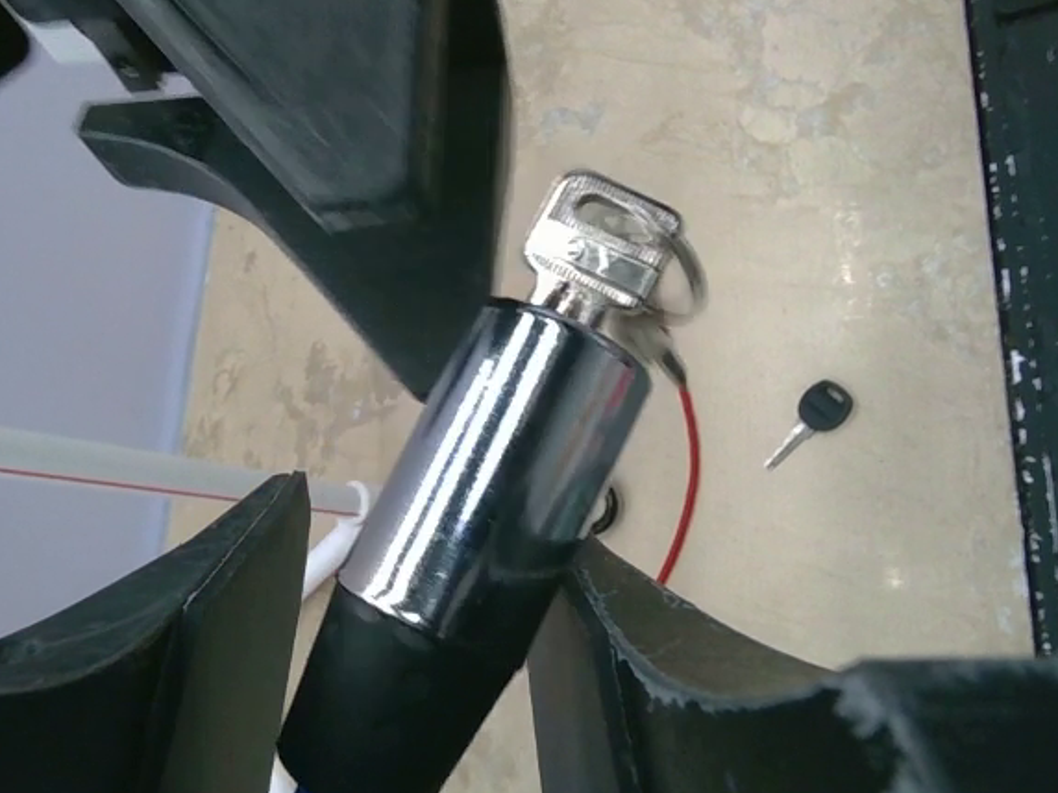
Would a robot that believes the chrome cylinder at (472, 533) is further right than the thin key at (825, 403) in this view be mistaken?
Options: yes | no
yes

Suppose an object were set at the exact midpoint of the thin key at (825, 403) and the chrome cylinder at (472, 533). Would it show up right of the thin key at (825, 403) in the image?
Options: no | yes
no

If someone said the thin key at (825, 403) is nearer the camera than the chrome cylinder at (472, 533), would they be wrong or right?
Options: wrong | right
wrong

